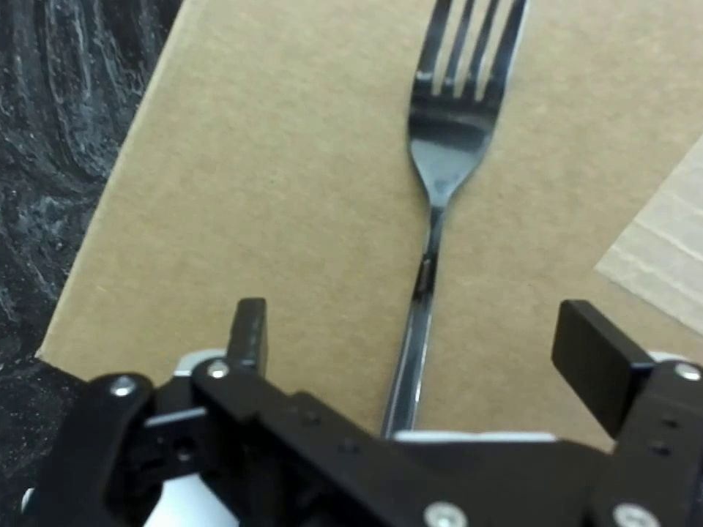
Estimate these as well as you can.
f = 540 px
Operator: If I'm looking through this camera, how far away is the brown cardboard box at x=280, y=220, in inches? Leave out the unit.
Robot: 6.8
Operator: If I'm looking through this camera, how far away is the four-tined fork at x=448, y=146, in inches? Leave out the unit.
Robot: 6.4
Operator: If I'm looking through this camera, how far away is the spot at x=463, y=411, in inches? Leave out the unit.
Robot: 7.6
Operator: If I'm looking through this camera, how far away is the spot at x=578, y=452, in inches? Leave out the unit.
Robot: 3.8
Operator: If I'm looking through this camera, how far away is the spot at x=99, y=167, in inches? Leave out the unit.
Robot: 9.8
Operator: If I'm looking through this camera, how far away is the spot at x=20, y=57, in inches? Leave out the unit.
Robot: 9.3
